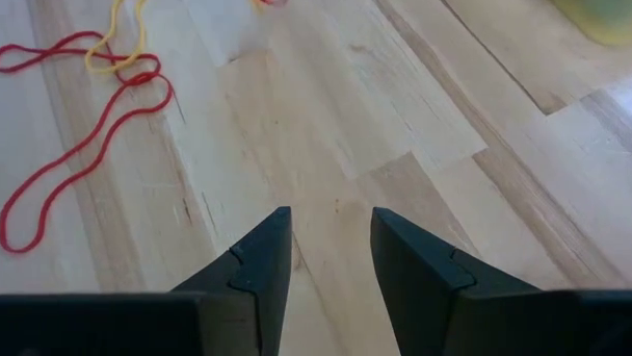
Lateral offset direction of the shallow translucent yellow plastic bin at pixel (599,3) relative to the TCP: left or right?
Right for the shallow translucent yellow plastic bin at pixel (599,3).
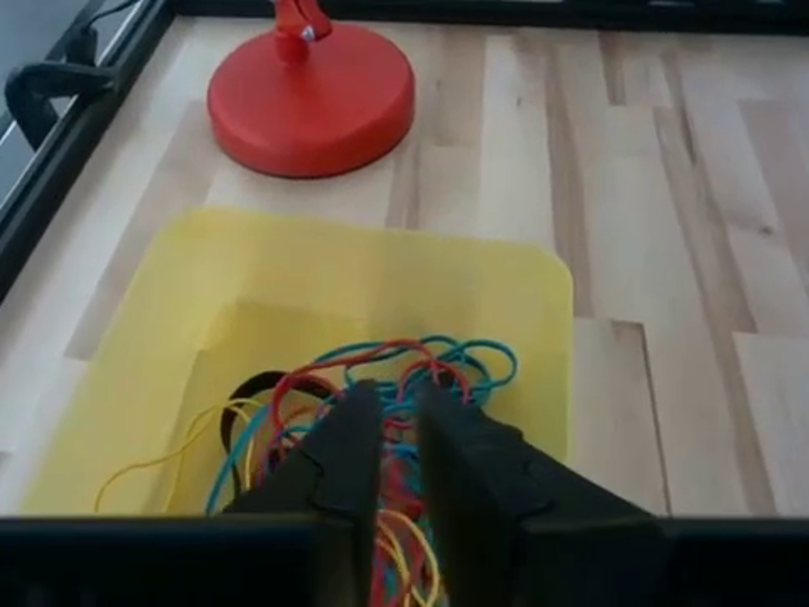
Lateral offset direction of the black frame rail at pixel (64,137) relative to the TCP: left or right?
Left for the black frame rail at pixel (64,137).
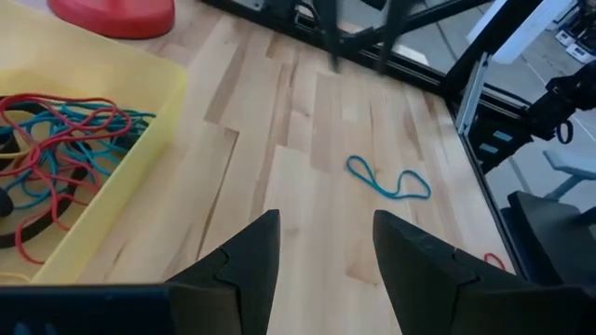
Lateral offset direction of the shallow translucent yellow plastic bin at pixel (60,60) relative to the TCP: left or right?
Left for the shallow translucent yellow plastic bin at pixel (60,60).
